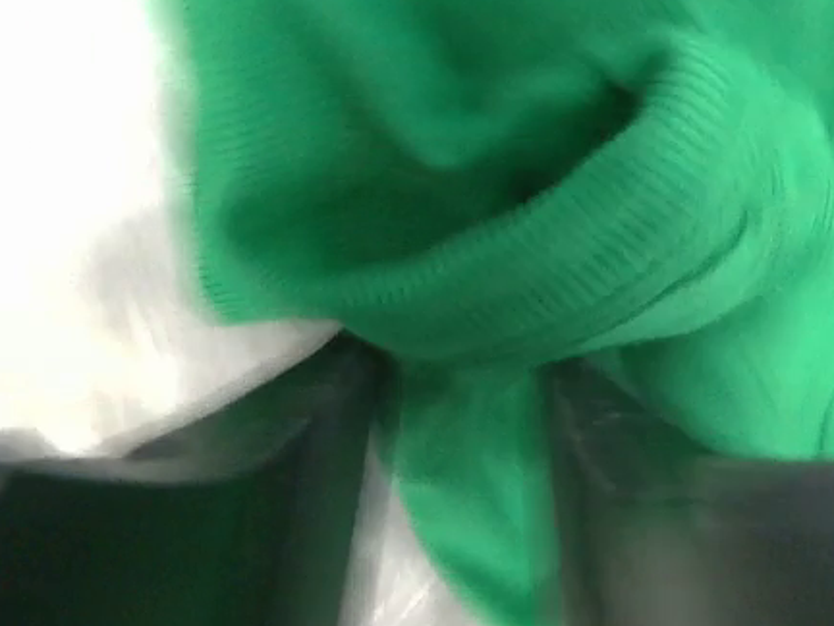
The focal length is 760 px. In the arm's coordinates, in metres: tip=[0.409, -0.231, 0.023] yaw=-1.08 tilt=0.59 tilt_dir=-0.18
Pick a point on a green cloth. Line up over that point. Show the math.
Green cloth: pixel (682, 68)
Going straight down, the gripper lands at: (459, 313)
Offset right in the picture ≈ 0.023 m
Offset up in the picture ≈ 0.054 m
Picture right, in the arm's axes = (cos(yaw), sin(yaw)) = (cos(-1.08), sin(-1.08)) = (0.471, -0.882)
Picture up, in the arm's axes = (-sin(yaw), cos(yaw)) = (0.882, 0.471)
Move = offset right × picture right + offset up × picture up = 0.023 × (0.471, -0.882) + 0.054 × (0.882, 0.471) = (0.058, 0.005) m
New position = tip + move = (0.409, -0.231) + (0.058, 0.005) = (0.467, -0.226) m
Distance to move = √(0.058² + 0.005²) = 0.058 m
Lined up before moving (within 0.02 m)? 0.058 ≥ 0.02, so no
